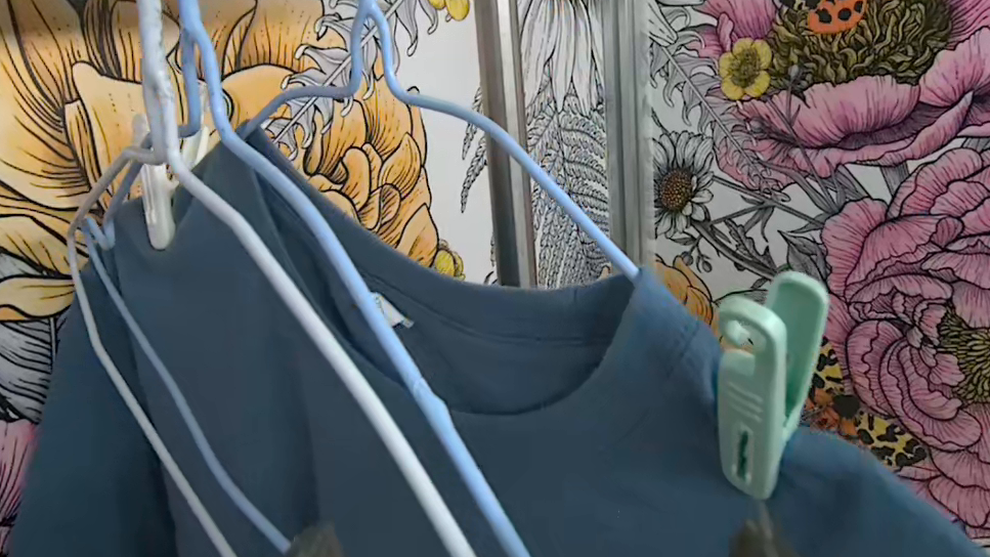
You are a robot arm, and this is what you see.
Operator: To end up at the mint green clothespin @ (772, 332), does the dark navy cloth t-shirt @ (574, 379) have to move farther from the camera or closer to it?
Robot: closer
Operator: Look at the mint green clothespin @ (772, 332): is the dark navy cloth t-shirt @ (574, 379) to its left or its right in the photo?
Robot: left
